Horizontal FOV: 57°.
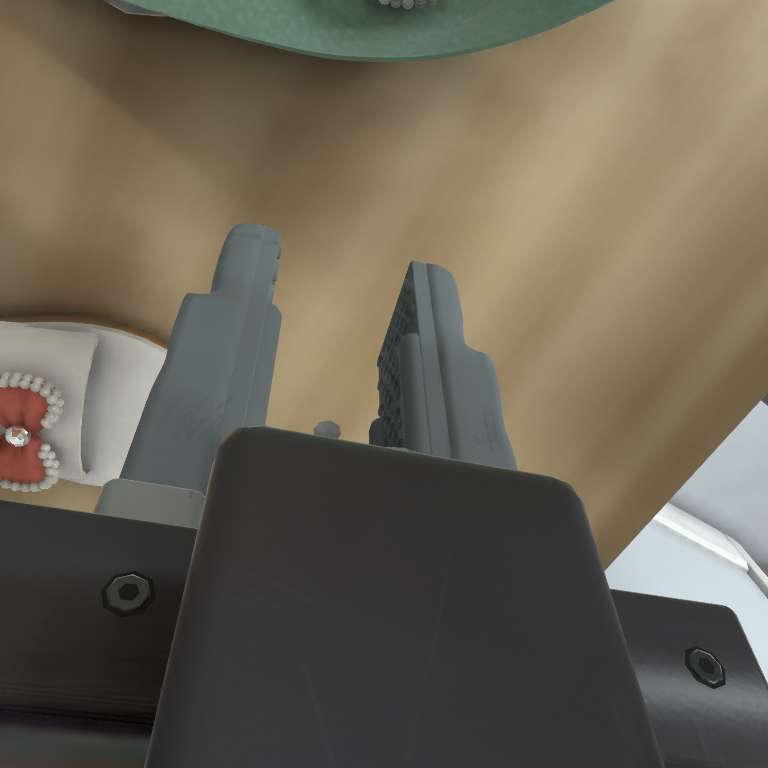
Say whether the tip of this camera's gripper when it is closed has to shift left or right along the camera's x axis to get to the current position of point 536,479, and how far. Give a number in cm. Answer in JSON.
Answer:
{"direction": "right", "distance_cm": 2.4}

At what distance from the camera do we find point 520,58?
0.703 feet

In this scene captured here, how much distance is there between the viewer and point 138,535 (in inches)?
2.77

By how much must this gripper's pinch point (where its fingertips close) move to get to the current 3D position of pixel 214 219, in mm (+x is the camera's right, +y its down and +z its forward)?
(-43, -34, 70)

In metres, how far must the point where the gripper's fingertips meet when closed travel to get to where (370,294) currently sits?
0.087

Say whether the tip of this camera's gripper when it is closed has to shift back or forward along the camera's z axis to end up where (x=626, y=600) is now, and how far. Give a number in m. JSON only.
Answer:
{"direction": "back", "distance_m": 0.076}

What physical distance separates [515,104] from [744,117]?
76 millimetres

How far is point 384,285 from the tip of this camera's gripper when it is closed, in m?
0.087

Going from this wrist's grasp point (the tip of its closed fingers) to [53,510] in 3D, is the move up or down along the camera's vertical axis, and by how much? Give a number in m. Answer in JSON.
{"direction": "down", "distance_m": 0.032}

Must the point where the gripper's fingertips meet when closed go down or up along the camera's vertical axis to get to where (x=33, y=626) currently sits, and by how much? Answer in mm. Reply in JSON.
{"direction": "down", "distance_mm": 40}

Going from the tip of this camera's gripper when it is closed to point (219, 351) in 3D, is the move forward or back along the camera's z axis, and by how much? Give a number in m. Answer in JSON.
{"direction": "back", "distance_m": 0.047}

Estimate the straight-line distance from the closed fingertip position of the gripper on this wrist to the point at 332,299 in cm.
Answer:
8.6

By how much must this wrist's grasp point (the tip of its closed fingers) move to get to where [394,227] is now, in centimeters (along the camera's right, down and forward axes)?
(1.5, -3.3, 7.6)

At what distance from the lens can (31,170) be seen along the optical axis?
0.707 feet

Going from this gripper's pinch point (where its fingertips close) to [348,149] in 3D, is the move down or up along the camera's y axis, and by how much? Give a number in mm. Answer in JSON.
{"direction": "up", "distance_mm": 55}

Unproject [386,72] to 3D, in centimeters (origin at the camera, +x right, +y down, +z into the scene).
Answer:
(0.1, -9.4, 21.3)

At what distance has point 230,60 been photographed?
207 millimetres

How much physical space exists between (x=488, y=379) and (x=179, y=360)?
0.052 meters

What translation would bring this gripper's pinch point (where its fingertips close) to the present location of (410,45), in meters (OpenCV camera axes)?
(0.018, -0.065, 0.018)

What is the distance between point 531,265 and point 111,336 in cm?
14.3
